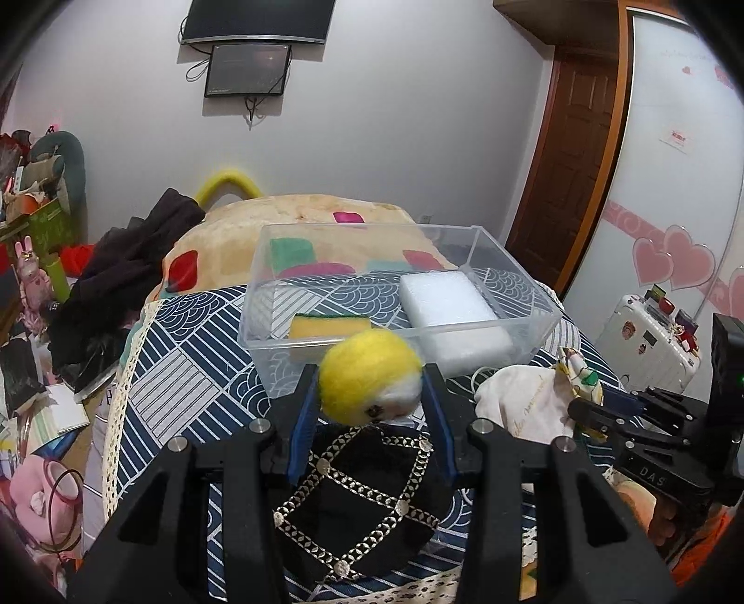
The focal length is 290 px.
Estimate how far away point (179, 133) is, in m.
1.003
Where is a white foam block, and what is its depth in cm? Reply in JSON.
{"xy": [435, 298], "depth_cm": 27.5}
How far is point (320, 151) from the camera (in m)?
1.384
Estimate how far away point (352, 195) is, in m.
1.623
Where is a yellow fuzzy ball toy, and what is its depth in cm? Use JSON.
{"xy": [370, 374], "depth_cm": 10.4}
